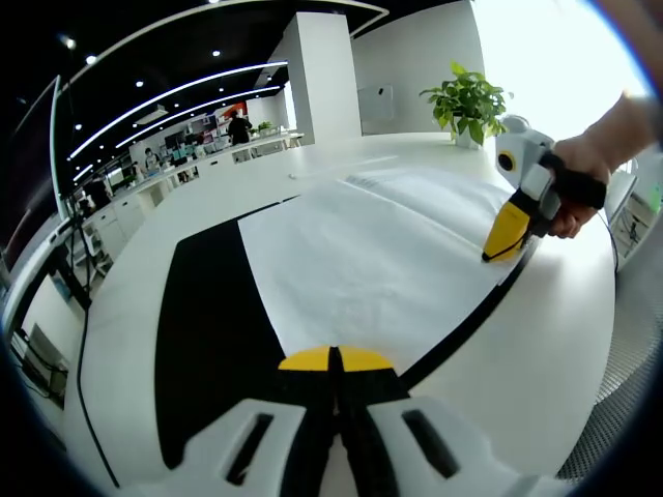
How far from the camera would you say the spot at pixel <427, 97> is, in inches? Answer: 85 inches
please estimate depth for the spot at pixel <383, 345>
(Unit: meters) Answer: 0.12 meters
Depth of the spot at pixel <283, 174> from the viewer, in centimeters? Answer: 52 centimeters
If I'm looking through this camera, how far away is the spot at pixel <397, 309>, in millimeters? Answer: 138 millimeters
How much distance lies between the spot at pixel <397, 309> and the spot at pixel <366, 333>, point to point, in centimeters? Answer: 3 centimeters
